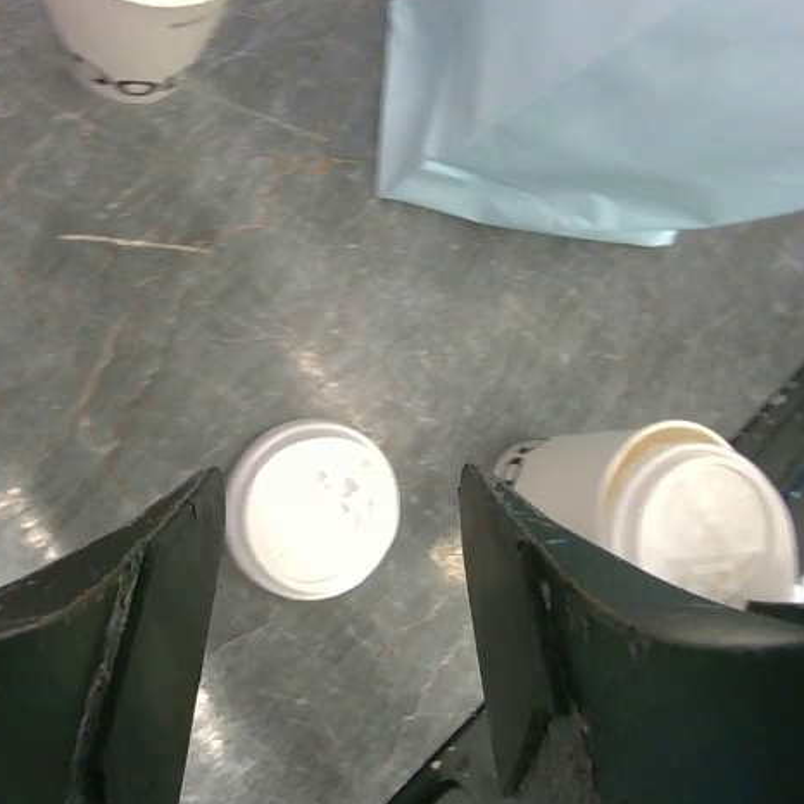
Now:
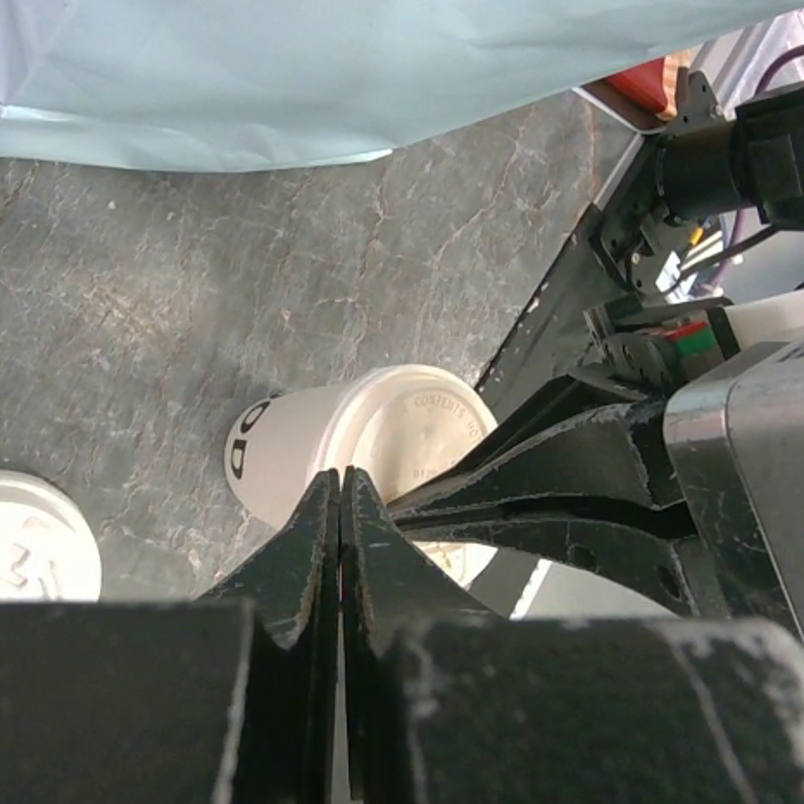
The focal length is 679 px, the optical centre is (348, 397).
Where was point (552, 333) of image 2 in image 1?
[794, 430]
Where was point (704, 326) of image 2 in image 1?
moved
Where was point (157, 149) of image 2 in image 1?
[508, 208]
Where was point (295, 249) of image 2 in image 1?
[580, 307]
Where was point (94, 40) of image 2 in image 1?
[536, 119]
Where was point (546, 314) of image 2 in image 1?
[789, 411]
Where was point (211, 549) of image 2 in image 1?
hidden
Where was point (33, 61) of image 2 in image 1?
[480, 130]
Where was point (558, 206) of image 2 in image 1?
out of view
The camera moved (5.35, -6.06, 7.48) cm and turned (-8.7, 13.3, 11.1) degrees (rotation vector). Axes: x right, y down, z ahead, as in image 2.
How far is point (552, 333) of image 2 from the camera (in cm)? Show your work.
Same point in image 1: (794, 430)
Lens distortion: small
With the camera's turn undone = (794, 430) rotated by (8.7, -13.3, -11.1) degrees = (588, 265)
Shift in y = 265 - 333 = -68 px
Pixels from centre = 265 - 397 = -132 px
Depth = (focal length × move down - pixels from centre × move ahead) / shift = (679 × (-6.06) - (-132) × 7.48) / (-68) = (-4114.74 - (-987.36)) / (-68) = -3127.38 / (-68) = 46.0 cm
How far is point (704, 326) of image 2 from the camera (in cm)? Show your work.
Same point in image 1: it moved, so can't triangulate
Depth by eye ≈ 13.2 cm
